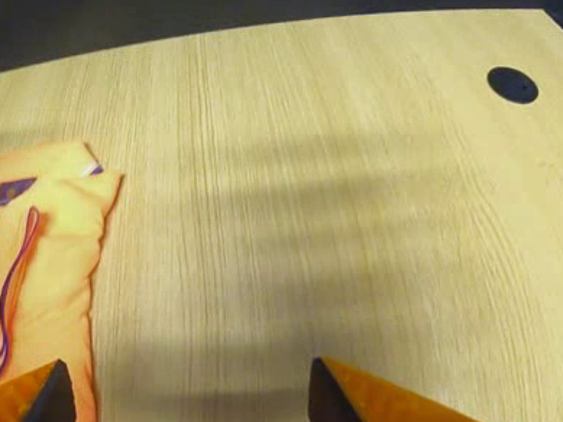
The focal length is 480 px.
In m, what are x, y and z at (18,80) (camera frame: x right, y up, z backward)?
(-0.308, 0.177, -0.470)

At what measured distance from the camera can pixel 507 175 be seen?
363 mm

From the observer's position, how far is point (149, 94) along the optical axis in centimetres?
44.0

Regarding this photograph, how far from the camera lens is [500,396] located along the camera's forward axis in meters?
0.27

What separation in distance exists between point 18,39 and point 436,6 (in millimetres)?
488

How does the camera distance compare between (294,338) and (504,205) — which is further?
(504,205)

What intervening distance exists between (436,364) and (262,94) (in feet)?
1.00

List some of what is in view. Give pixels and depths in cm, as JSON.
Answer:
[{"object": "shirt", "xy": [2, 285], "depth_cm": 31.2}, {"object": "table", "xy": [407, 227], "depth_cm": 34.2}]

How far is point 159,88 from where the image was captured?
443 mm

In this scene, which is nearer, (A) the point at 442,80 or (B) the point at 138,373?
(B) the point at 138,373

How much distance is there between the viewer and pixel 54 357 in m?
0.28

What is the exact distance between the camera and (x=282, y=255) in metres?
0.33

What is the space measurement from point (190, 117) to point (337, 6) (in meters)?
0.23

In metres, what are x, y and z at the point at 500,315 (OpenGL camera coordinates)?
(0.158, -0.084, -0.298)

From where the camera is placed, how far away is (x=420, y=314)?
304 millimetres

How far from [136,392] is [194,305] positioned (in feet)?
0.26

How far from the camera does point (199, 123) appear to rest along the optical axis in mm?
413

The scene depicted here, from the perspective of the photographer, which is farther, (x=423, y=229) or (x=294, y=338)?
(x=423, y=229)
